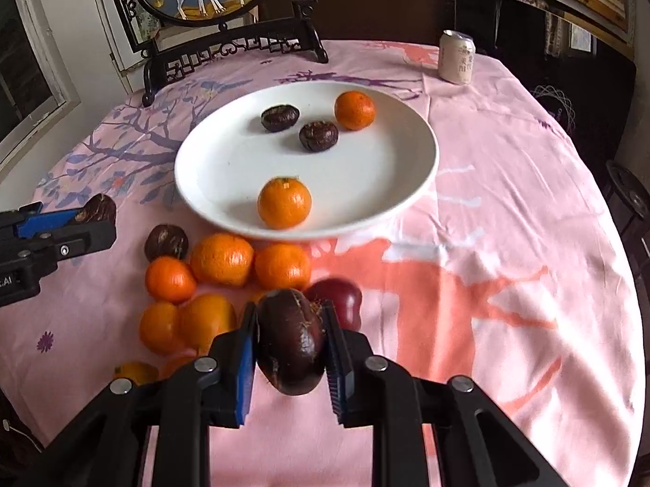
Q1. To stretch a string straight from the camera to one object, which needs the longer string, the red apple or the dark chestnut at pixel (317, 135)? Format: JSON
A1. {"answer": "the dark chestnut"}

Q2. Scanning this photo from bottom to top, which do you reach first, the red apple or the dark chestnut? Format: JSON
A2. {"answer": "the red apple"}

